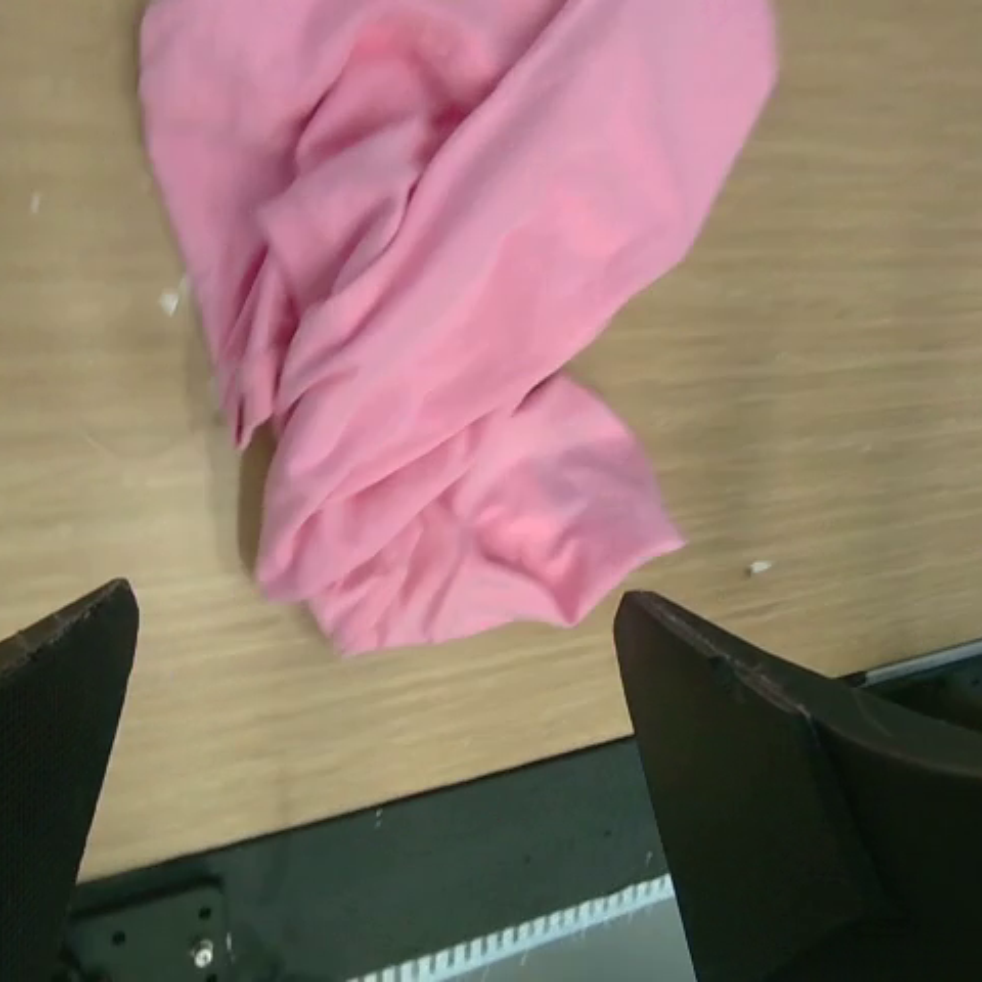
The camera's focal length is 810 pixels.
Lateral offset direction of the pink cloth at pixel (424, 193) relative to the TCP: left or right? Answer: Right.
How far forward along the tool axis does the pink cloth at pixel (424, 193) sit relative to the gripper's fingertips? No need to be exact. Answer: 20 centimetres.
